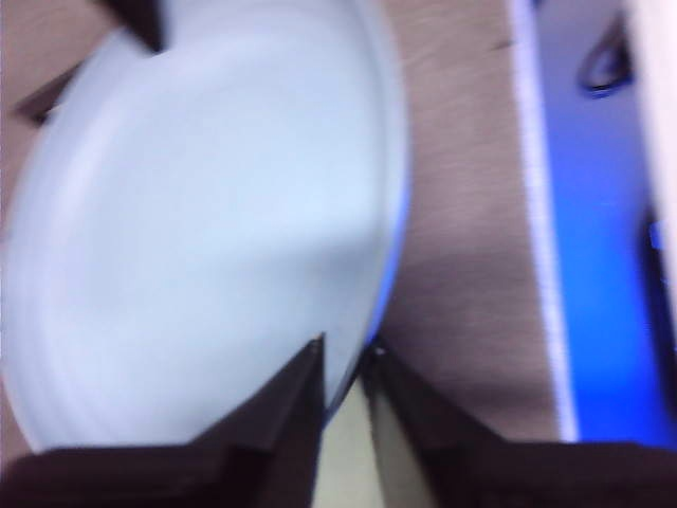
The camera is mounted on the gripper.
Depth estimate for the blue plate at (x=202, y=234), please. Answer: 190 mm
Report the point-to-point distance between the point at (x=478, y=38) and the blue plate at (x=202, y=234). Answer: 191 mm
How far does the point at (x=495, y=237) lie from the point of view of this shot? Answer: 250 mm
